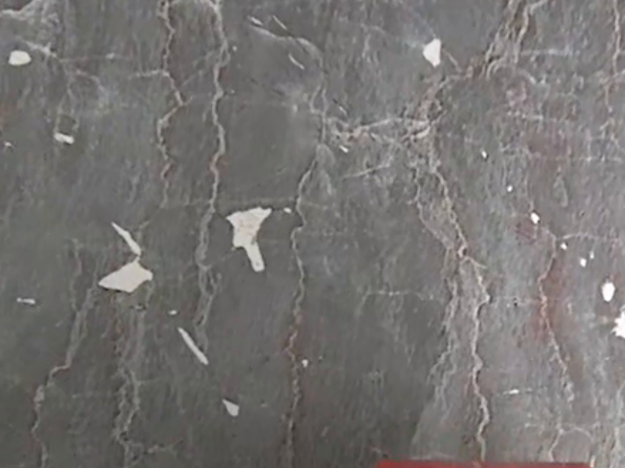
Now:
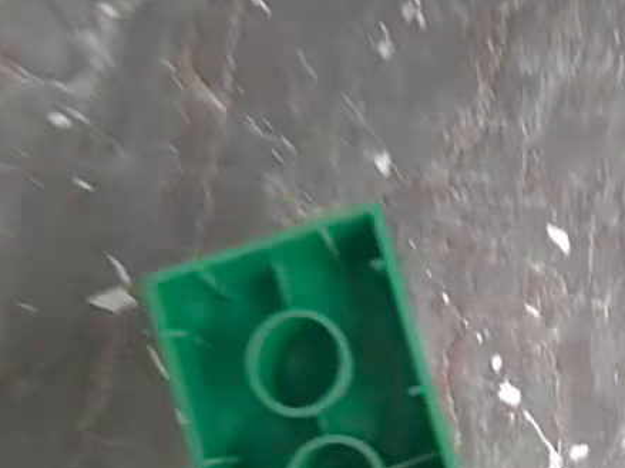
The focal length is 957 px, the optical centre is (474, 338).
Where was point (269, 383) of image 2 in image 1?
moved
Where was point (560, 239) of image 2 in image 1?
out of view
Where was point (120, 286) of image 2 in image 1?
[132, 260]
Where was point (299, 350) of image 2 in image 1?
moved
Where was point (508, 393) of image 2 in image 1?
out of view
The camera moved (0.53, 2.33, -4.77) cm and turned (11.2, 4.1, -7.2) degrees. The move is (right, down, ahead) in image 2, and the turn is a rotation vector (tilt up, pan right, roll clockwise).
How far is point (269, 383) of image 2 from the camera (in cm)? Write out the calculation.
In image 1: it moved, so can't triangulate
Depth ~ 11.7 cm
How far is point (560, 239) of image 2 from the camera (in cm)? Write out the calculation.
In image 1: out of view, so can't triangulate
Depth ~ 22.6 cm
